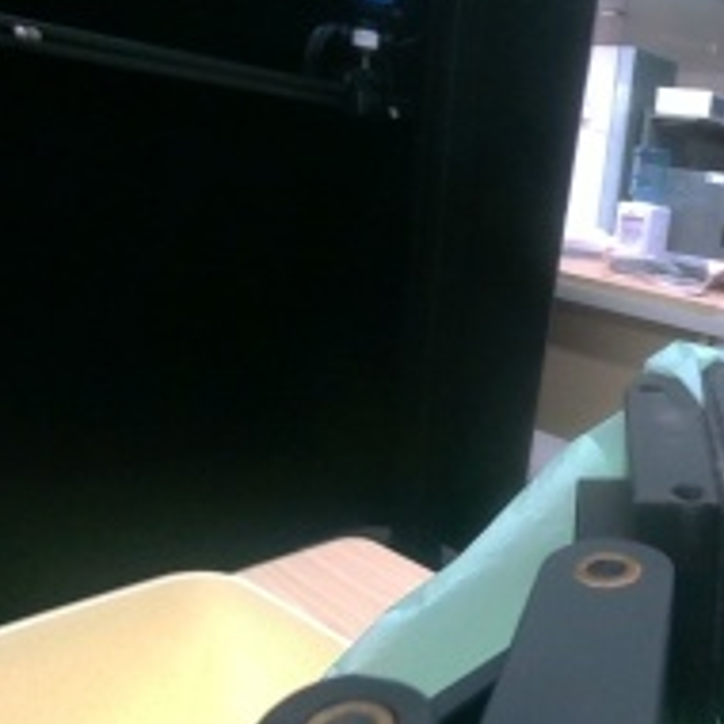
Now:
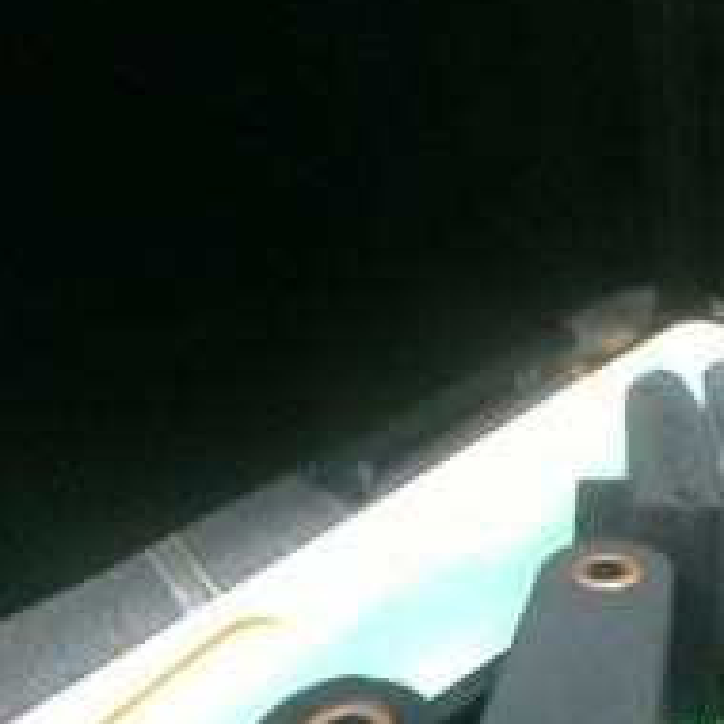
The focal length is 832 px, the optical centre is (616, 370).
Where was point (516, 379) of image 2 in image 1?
hidden
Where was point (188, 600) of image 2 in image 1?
out of view
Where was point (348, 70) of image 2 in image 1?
[124, 285]
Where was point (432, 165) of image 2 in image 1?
[187, 380]
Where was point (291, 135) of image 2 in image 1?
[49, 330]
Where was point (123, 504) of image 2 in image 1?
out of view
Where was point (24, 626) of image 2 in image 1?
out of view
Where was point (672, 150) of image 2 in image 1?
[420, 403]
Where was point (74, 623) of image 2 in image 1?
out of view
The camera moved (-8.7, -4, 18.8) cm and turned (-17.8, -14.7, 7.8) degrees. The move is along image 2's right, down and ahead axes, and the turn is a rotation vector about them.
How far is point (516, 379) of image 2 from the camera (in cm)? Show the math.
Match in image 1: hidden, so can't triangulate
Depth ~ 161.3 cm
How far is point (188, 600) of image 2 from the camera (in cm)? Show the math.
Match in image 1: out of view, so can't triangulate
Depth ~ 129.7 cm
